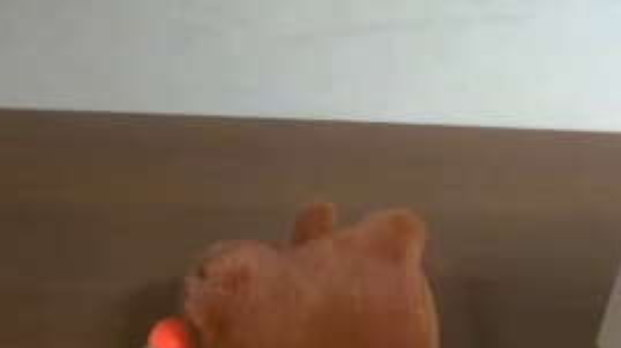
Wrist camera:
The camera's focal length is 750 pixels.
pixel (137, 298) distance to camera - 40.5 centimetres
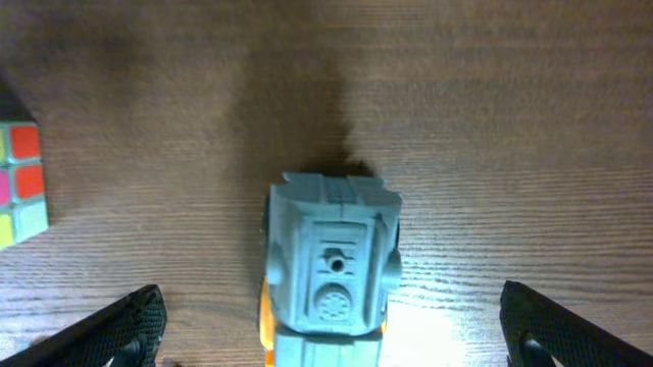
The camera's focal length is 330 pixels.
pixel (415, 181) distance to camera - 17.7 centimetres
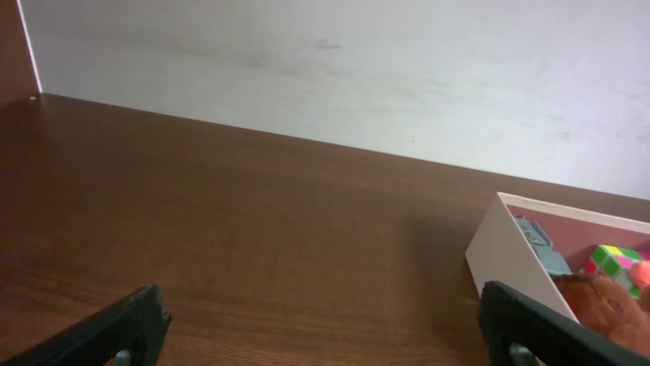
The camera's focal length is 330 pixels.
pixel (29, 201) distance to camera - 35.6 centimetres
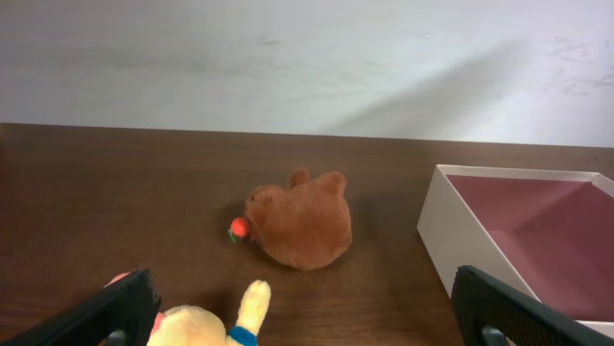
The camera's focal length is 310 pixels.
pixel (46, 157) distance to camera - 49.0 centimetres
